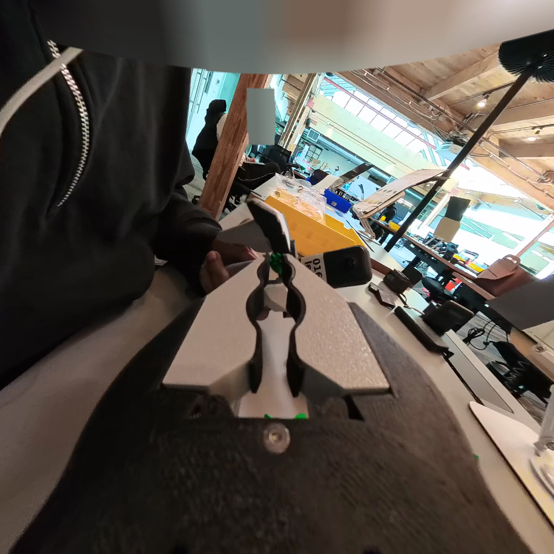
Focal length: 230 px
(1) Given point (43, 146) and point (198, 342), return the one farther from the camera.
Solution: point (43, 146)
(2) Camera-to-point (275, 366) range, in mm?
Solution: 268 millimeters
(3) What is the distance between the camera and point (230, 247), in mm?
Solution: 283 millimeters
